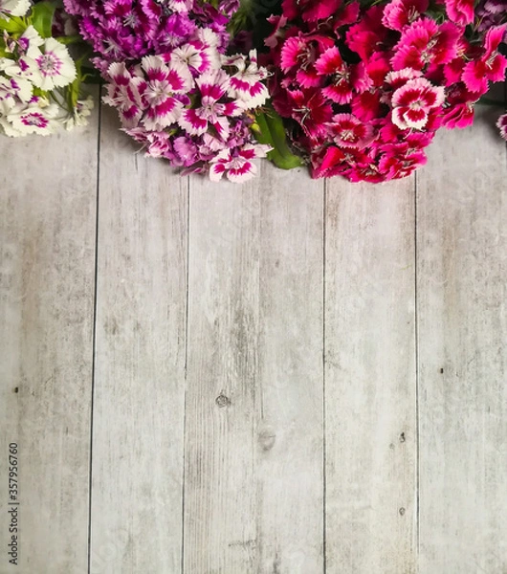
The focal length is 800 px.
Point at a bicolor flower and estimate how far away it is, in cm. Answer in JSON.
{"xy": [237, 163], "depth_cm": 30.8}
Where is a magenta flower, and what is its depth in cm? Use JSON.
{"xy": [426, 45], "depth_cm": 27.6}
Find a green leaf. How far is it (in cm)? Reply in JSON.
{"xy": [275, 140], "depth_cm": 31.2}
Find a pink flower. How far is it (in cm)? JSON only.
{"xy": [163, 92], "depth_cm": 28.1}
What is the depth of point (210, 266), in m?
0.33
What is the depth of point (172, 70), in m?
0.28
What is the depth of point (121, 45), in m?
0.28
